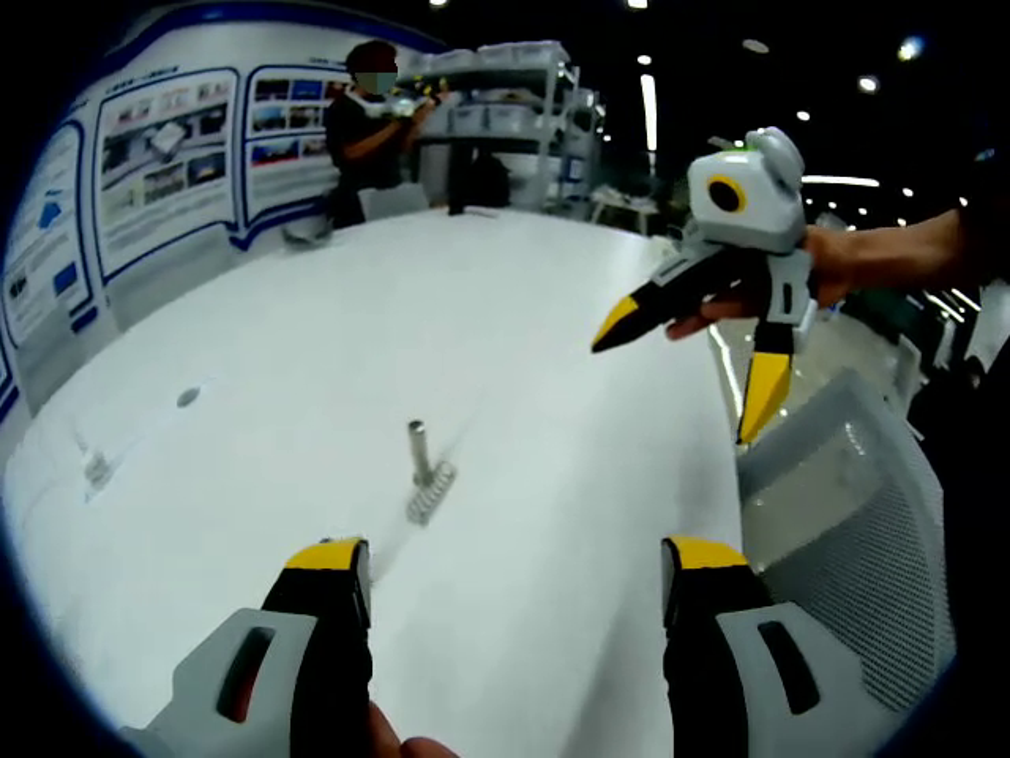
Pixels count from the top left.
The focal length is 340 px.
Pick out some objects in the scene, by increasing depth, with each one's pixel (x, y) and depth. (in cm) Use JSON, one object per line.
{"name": "metal spring", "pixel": [426, 499], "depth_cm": 23.0}
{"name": "metal cylinder", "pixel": [423, 476], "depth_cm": 23.6}
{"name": "gray mesh chair", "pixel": [404, 198], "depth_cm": 132.2}
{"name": "white storage bin", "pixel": [502, 119], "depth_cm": 180.5}
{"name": "white storage bin", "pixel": [471, 119], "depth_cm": 188.2}

